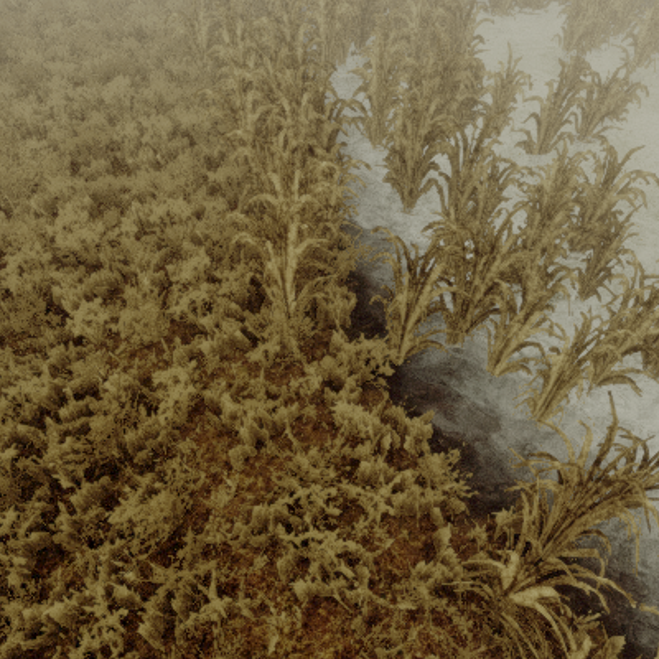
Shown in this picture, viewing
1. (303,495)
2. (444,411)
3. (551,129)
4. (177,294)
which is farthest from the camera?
(551,129)

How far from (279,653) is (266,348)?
267cm

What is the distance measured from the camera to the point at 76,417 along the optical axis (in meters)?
5.57

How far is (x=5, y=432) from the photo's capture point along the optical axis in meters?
5.24

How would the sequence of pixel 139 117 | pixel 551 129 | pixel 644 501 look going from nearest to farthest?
1. pixel 644 501
2. pixel 551 129
3. pixel 139 117

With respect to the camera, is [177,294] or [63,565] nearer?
[63,565]

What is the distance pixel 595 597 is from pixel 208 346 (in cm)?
427

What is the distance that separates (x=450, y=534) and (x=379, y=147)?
20.8 feet

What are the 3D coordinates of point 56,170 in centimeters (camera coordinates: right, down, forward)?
(-417, -247, 809)

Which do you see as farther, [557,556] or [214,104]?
[214,104]

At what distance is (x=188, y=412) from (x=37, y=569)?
1.79 m

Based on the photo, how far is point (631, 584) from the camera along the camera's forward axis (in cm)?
449

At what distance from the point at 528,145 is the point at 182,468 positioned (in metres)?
6.91

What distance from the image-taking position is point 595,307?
21.6 ft

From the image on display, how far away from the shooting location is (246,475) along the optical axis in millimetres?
5184

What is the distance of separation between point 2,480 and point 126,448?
103 cm

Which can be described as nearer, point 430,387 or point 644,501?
point 644,501

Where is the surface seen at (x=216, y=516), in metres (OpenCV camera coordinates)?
(-1.01, 1.67, 4.97)

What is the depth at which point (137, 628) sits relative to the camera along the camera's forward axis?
4462 mm

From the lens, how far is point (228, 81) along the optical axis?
25.0 ft

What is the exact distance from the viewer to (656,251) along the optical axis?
7.31 m

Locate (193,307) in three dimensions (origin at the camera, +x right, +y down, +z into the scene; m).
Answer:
(-1.66, -0.30, 6.53)

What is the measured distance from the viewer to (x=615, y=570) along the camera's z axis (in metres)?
4.55
